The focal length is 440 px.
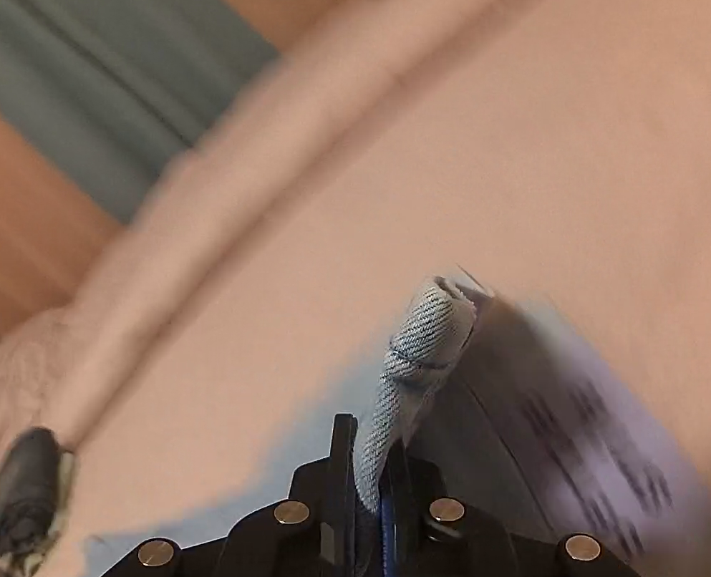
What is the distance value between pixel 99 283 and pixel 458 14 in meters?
1.042

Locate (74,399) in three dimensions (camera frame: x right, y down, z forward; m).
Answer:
(-0.468, 0.177, 0.614)

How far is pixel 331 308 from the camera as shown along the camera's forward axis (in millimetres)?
322

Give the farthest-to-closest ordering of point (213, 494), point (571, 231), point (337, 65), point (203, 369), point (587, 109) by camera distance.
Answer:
point (337, 65) → point (203, 369) → point (213, 494) → point (587, 109) → point (571, 231)

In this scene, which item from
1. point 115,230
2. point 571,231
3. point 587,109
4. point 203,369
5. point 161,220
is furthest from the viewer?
point 115,230

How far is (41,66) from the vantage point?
3.053 feet

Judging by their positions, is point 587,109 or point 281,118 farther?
point 281,118

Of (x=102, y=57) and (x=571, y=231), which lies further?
(x=102, y=57)

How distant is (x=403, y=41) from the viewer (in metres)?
0.484

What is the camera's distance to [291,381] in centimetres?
30.2

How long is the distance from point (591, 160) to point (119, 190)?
1.306 m

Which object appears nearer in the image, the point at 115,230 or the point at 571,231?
the point at 571,231

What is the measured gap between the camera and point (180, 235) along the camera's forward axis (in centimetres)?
57.3

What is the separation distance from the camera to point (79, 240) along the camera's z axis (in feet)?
3.981

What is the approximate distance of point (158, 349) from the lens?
1.931 feet

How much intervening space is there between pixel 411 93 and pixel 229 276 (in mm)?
318

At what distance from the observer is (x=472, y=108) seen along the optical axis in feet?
1.146

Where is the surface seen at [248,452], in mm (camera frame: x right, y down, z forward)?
(-75, 113, 286)

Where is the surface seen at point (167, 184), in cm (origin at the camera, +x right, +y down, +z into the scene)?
(-48.3, -27.2, 105.1)

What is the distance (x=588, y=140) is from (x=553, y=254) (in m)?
0.086

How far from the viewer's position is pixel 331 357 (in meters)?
0.285

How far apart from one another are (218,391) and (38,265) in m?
1.250

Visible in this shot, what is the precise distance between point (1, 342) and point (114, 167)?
0.638 meters
